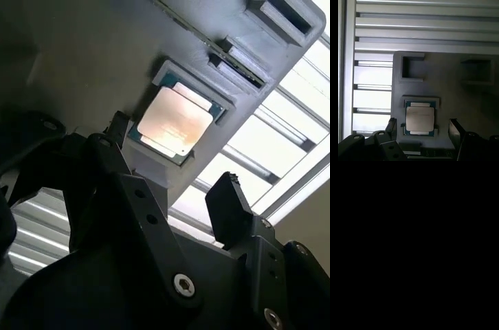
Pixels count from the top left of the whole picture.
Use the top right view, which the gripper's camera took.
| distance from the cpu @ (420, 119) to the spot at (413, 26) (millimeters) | 147 |
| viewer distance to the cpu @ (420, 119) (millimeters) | 198 |
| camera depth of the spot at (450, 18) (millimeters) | 218 |
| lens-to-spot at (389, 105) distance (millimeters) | 218 |
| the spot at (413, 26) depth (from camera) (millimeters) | 215 |
